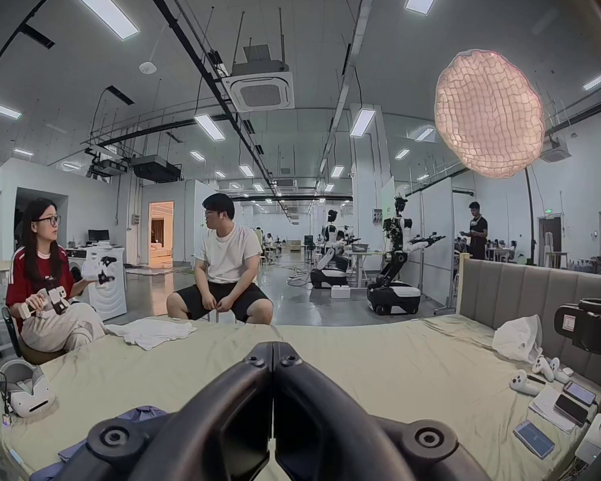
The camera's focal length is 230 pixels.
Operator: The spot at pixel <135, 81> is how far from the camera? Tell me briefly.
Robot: The depth of the spot at pixel <135, 81> is 12.3 feet.
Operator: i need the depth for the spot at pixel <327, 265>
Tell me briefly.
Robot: The camera is separated from the spot at pixel <327, 265> by 15.2 feet.
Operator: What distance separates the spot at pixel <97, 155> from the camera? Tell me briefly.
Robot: The range from the camera to the spot at pixel <97, 155> is 15.2 feet.
